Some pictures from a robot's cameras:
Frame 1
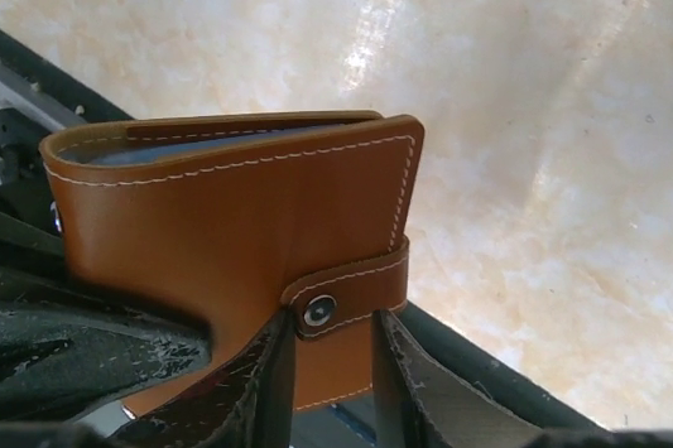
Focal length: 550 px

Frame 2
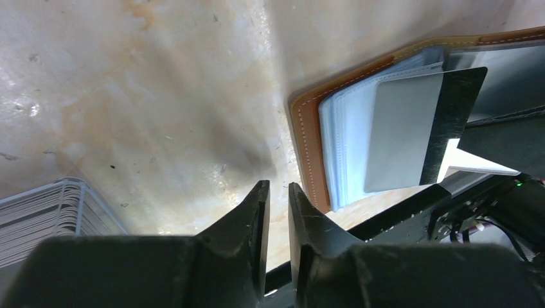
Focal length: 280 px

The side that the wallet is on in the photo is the right.
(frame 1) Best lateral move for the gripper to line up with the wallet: left.
